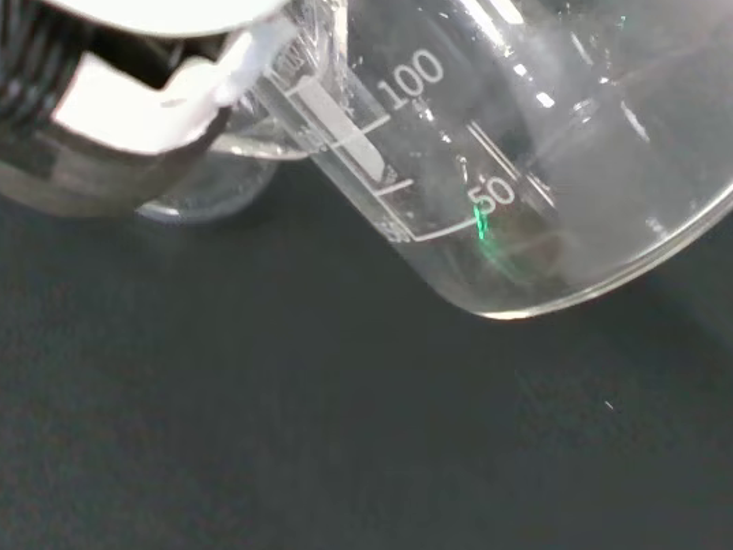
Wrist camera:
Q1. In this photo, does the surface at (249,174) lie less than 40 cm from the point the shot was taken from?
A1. Yep

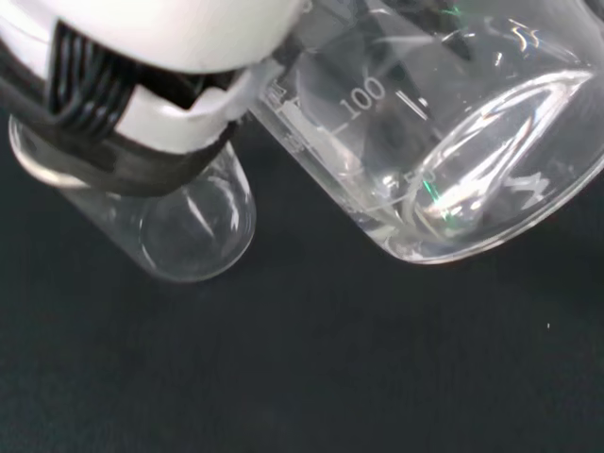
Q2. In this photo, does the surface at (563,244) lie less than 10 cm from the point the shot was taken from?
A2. Nope

